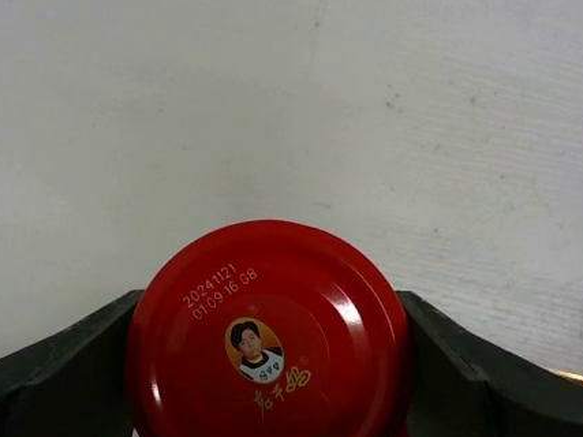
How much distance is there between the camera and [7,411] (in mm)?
73

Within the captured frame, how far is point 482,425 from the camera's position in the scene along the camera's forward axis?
0.267ft

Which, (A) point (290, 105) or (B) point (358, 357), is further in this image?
(A) point (290, 105)

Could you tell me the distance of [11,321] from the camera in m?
0.250

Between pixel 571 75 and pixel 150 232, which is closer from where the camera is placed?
pixel 150 232

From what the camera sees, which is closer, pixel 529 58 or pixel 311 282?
pixel 311 282

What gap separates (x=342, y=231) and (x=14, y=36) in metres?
0.204

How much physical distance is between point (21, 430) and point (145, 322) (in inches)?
1.68

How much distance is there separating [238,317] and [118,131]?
0.188 meters

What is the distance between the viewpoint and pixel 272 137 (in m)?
0.275

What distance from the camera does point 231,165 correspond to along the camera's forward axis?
27.1cm

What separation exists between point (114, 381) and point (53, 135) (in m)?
0.194

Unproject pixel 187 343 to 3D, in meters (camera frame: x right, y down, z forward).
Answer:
(-0.023, 0.027, 0.115)

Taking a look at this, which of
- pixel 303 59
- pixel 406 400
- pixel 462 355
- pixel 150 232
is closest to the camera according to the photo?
pixel 462 355

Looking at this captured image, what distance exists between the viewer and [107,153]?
0.891 feet

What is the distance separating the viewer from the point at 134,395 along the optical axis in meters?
0.115

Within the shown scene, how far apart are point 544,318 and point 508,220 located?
2.00 inches

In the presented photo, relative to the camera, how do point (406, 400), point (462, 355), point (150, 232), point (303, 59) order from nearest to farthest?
point (462, 355) < point (406, 400) < point (150, 232) < point (303, 59)

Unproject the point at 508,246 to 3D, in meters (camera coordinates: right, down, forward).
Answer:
(0.108, 0.014, 0.264)

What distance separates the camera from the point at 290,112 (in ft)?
0.915

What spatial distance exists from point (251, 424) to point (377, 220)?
16.8 cm

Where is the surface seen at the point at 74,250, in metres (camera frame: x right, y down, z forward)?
(-0.106, 0.016, 0.259)

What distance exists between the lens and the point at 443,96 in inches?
11.13
